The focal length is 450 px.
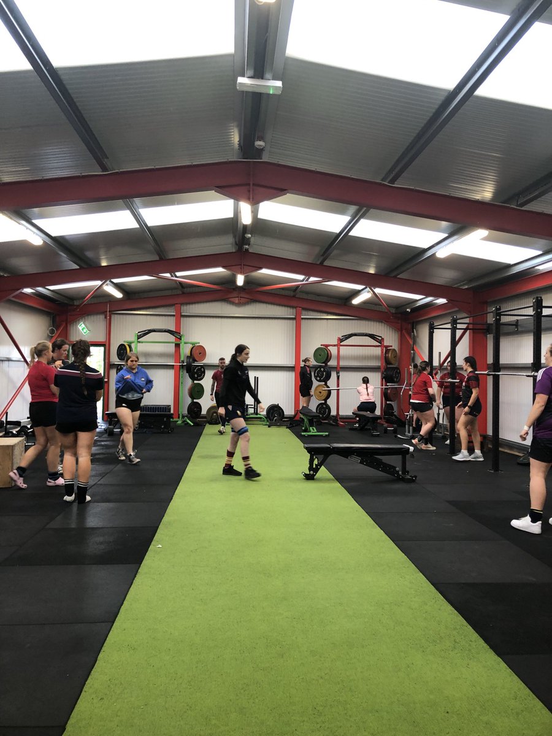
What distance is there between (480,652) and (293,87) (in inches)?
156

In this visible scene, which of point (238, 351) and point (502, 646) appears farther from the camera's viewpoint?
point (238, 351)

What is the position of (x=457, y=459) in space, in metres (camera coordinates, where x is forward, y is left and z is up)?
(6.45, -2.57, -1.29)

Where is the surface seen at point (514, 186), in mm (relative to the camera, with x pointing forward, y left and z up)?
(4633, -2426, 1852)

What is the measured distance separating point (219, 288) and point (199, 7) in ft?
25.8

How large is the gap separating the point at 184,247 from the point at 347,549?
6582 millimetres

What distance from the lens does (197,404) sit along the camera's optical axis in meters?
11.0

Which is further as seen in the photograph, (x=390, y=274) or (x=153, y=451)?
(x=390, y=274)

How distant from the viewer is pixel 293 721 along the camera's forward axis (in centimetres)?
155

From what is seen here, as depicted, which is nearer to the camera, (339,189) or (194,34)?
(194,34)

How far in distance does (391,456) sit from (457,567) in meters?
4.10

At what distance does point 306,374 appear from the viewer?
412 inches

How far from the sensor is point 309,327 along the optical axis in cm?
1226

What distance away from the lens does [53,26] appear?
2.95m

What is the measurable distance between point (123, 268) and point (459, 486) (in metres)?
6.83

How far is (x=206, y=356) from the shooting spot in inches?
469

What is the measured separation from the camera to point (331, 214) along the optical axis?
6191 millimetres

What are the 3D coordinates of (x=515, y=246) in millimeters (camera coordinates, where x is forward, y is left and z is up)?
(6223, -3276, 1665)

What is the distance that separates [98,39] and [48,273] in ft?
18.7

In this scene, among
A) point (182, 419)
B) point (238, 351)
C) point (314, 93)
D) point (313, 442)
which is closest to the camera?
point (314, 93)

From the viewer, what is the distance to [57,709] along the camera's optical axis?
160 centimetres

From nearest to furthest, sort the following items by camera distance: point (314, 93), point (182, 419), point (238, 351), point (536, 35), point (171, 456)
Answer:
1. point (536, 35)
2. point (314, 93)
3. point (238, 351)
4. point (171, 456)
5. point (182, 419)

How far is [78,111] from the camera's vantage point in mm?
3725
